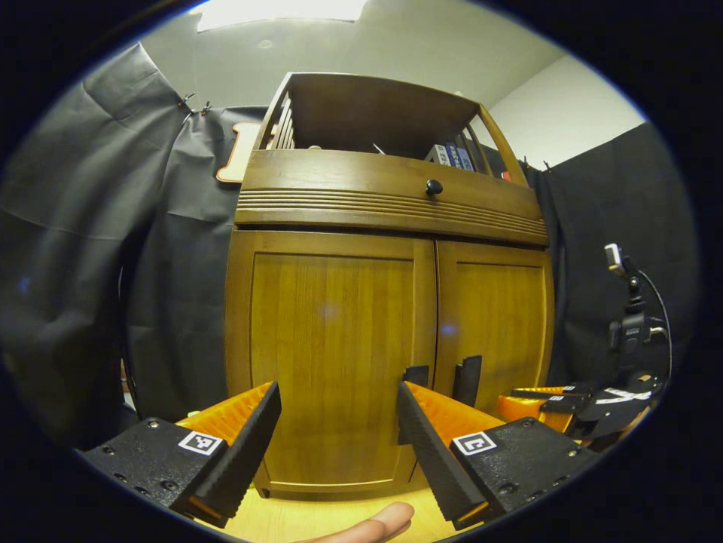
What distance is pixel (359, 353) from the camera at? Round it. Approximately 27 cm
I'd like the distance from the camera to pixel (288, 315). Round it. Approximately 26 cm
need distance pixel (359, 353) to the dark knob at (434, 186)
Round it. Approximately 27 cm
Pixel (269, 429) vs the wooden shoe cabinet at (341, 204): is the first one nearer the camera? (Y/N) Y
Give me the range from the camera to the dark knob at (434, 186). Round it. Approximately 31 cm
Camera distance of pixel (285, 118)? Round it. Approximately 47 cm
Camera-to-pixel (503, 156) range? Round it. Approximately 43 cm
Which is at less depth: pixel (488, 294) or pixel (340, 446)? Pixel (340, 446)
